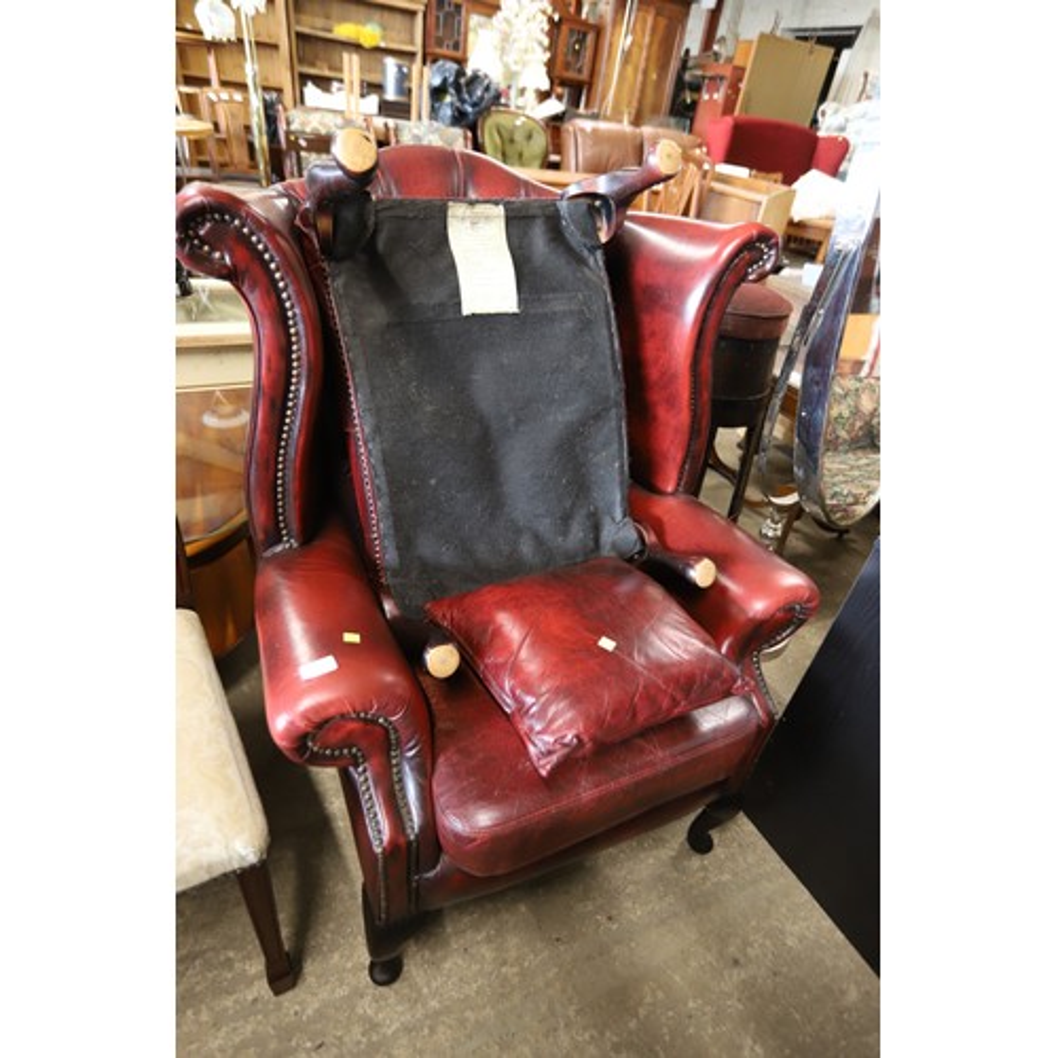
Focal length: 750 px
**In terms of distance to the camera, which is greater: the beige upholstered chair at pixel (219, 786) or the cardboard box at pixel (748, 202)?
[A] the beige upholstered chair [B] the cardboard box**
B

**Tell me the distance from the viewpoint to the leather seat cushion at pixel (574, 794).
[A] 48.6 centimeters [B] 149.2 centimeters [C] 70.7 centimeters [D] 102.7 centimeters**
D

**Check which of the spot at pixel (405, 168) and the spot at pixel (542, 779) is farther from the camera.
[A] the spot at pixel (405, 168) [B] the spot at pixel (542, 779)**
A

**Find the depth of the spot at pixel (453, 538).
[A] 190.9 centimeters [B] 122.6 centimeters [C] 297.2 centimeters [D] 78.8 centimeters**
B

**From the camera, how far is the spot at pixel (202, 716)?
[A] 178.0 centimeters [B] 108.9 centimeters [C] 66.7 centimeters [D] 40.8 centimeters**
B

